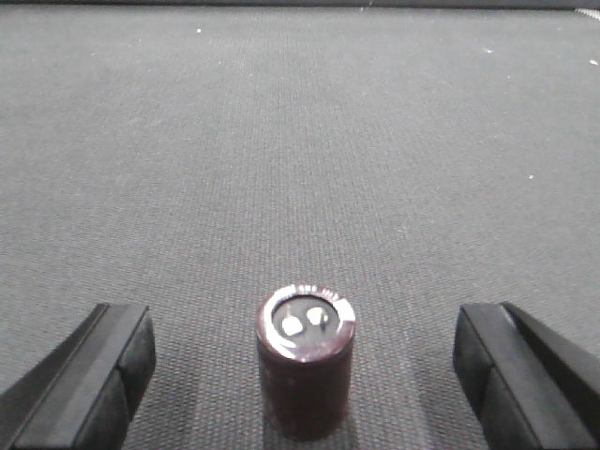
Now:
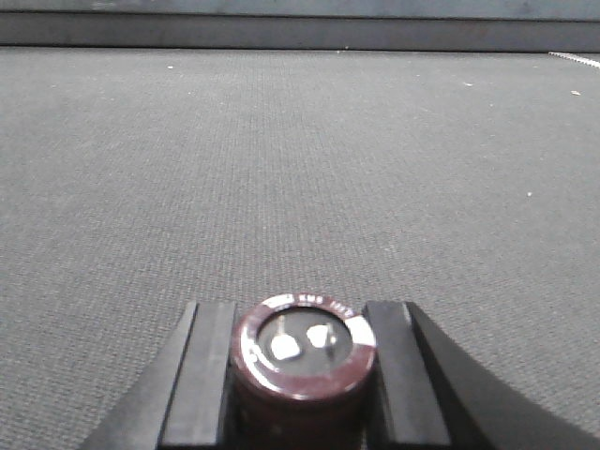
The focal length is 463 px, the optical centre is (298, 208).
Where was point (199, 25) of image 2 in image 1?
out of view
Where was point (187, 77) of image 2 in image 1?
[216, 43]
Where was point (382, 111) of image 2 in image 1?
[402, 83]
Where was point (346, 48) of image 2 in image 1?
[370, 4]
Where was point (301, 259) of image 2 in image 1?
[326, 238]
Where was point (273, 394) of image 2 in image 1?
moved
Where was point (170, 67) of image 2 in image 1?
[198, 30]
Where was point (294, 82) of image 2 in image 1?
[319, 48]
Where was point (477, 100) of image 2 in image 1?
[495, 71]
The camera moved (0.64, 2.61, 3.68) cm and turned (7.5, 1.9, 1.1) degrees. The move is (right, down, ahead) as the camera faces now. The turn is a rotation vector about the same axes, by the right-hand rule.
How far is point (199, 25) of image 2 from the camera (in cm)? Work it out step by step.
In image 1: out of view, so can't triangulate
Estimated depth ~ 57.2 cm
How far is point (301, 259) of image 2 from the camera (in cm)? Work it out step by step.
In image 1: (326, 238)
Lens distortion: small
Without the rotation = (326, 238) rotated by (-7.5, -1.9, -1.1) degrees = (312, 299)
Disparity in y = 299 - 259 = 40 px
Pixels from centre = 299 - 208 = 91 px
Depth = (focal length * move down - pixels from centre * move ahead) / disparity = (463 * 2.61 - 91 * 3.68) / 40 = (1208.43 - 334.88) / 40 = 873.55 / 40 = 21.8 cm
